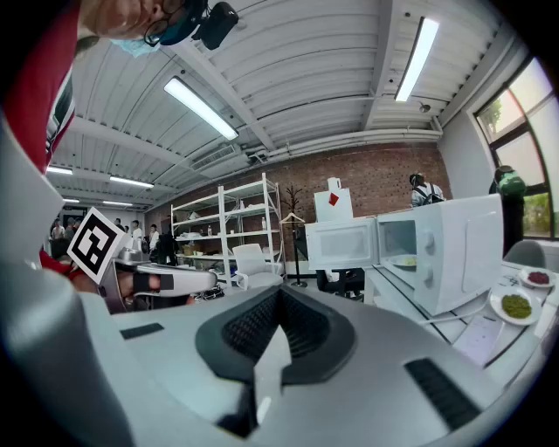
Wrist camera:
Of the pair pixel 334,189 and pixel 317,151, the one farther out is pixel 317,151.
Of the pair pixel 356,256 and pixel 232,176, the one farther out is pixel 232,176.
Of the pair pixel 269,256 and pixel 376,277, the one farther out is pixel 269,256.
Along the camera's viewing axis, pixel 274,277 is 1.52 meters out.
